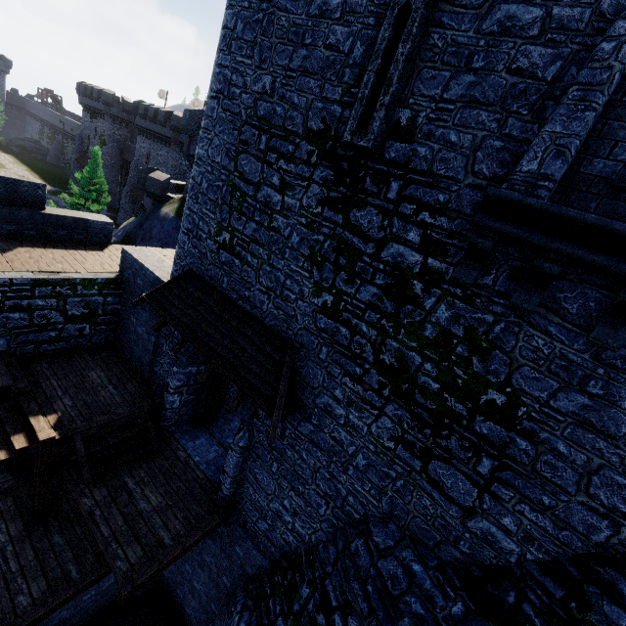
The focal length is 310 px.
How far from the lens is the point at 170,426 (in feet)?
35.4

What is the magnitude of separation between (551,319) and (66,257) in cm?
1413

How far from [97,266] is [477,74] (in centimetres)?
1251

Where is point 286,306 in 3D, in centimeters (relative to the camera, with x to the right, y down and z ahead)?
(-63, -15, 732)

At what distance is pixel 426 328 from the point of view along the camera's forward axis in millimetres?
5516

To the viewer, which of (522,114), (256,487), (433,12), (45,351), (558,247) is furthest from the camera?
(45,351)

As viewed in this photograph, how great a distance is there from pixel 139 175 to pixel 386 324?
3163 centimetres

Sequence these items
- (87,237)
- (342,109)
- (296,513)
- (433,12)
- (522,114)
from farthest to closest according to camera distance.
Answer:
(87,237) > (296,513) > (342,109) > (433,12) > (522,114)

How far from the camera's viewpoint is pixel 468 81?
4816 mm

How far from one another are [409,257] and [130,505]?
923cm

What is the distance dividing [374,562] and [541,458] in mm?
3750

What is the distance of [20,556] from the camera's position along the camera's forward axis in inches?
327

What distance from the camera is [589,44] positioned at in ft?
13.2

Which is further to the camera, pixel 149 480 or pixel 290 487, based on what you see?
pixel 149 480

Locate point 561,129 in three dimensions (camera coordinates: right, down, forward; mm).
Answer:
(3259, -2401, 4098)

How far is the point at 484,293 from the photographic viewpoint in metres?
4.95

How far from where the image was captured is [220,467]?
1012 centimetres

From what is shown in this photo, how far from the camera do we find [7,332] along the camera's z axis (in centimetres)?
950

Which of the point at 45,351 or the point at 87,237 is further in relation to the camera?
the point at 87,237

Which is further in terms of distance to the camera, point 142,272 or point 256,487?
point 142,272

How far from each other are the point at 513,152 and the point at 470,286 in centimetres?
201

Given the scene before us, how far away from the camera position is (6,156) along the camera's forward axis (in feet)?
197

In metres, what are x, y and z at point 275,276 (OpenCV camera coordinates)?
(-0.89, -0.87, 7.42)
